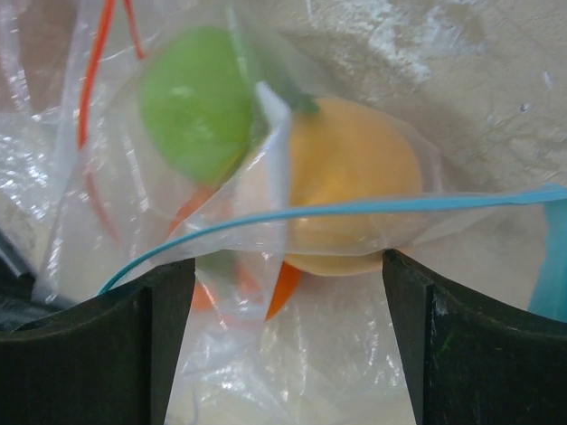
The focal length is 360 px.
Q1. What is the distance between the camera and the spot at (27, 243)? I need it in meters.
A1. about 0.485 meters

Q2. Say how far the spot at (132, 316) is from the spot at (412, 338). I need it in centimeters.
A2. about 8.5 centimeters

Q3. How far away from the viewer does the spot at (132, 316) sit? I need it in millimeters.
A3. about 92 millimeters

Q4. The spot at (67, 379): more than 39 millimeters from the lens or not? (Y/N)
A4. Y

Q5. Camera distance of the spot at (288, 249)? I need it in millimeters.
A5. about 144 millimeters

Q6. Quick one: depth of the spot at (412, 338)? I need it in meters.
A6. about 0.113 meters

